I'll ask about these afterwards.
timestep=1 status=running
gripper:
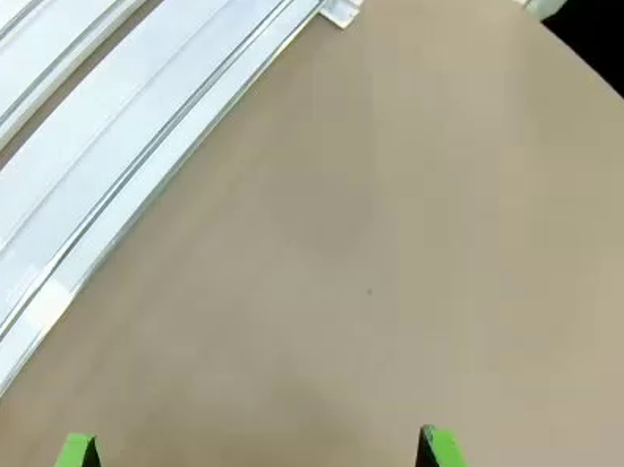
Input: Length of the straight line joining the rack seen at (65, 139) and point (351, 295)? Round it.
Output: It comes to 15cm.
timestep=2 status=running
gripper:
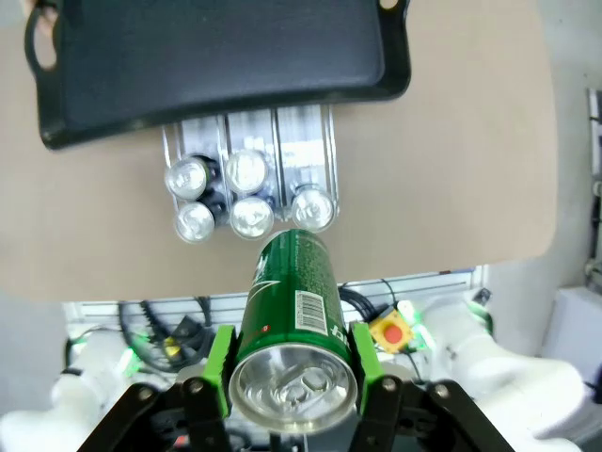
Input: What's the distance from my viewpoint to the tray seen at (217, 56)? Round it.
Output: About 30cm.
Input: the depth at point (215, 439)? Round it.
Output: 8cm, roughly.
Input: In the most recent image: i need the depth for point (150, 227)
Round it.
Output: Approximately 54cm.
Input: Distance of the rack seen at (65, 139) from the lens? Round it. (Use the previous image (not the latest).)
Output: 25cm, roughly.
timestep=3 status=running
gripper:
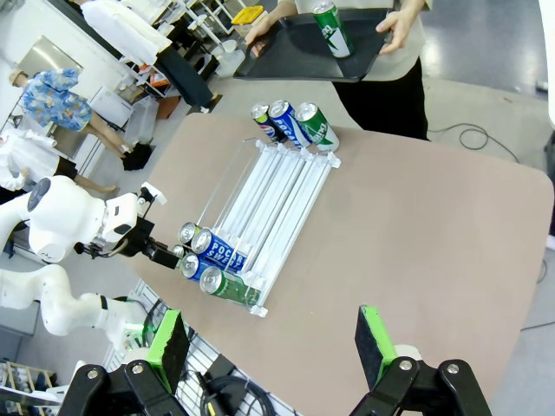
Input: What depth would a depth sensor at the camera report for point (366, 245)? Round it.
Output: That's 58cm.
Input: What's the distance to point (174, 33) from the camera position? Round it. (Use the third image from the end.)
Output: Around 27cm.
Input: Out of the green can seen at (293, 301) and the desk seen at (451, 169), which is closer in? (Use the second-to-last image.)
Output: Looks like the green can.
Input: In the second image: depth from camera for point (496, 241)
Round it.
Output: Around 57cm.
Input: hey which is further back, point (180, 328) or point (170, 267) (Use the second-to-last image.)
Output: Point (180, 328) is farther.
